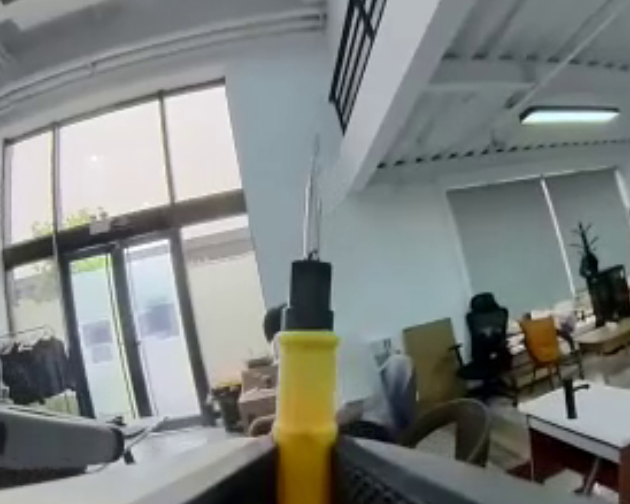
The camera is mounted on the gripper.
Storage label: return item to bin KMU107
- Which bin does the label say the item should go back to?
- Bin KMU107
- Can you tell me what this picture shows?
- A gripper holds up a yellow and black tool with a thin metal tip in a bright, white-walled room with tall windows, chairs and tables.
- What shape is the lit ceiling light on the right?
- It is a long, narrow rectangle.
- Quick check: how far is point (550, 367) from the yellow handle at (306, 472) (meters)?
- approx 4.23 m
- What distance is point (500, 113) from the camera at (meters)?
- Roughly 3.17 m from the viewpoint.
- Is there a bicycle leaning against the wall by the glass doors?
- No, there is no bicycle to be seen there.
